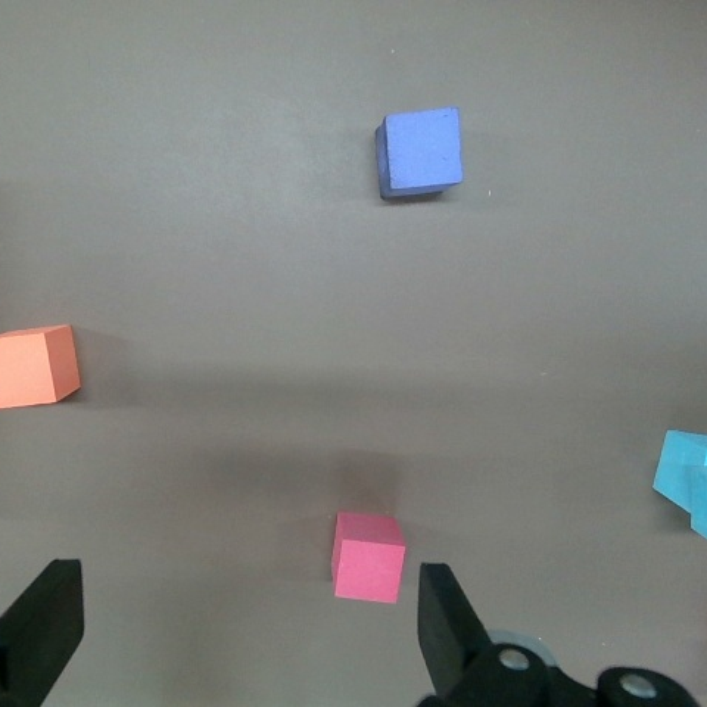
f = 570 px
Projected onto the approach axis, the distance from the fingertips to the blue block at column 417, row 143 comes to thirty-one centimetres.
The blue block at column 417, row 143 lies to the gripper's right.
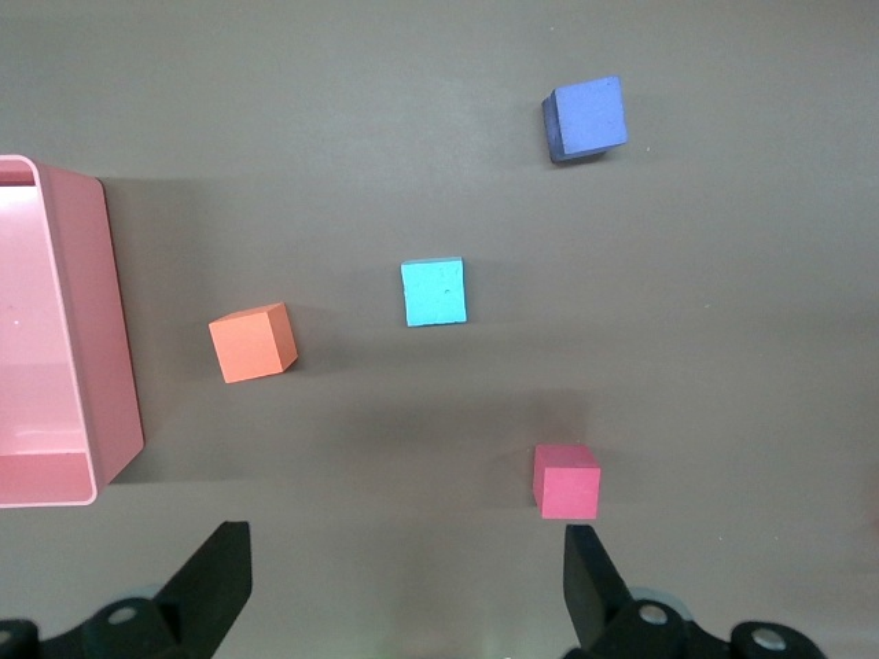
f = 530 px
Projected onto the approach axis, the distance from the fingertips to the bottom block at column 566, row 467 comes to thirty-eight centimetres.
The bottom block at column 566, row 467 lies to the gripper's right.
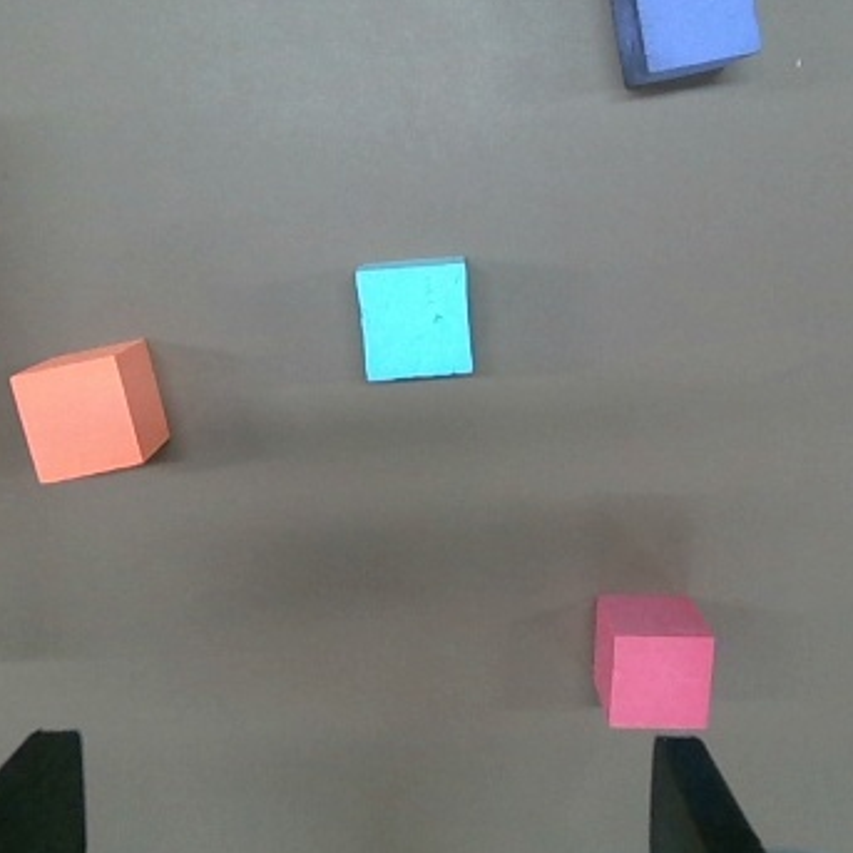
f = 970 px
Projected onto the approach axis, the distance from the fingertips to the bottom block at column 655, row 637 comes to thirty-eight centimetres.
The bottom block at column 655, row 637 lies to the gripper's right.
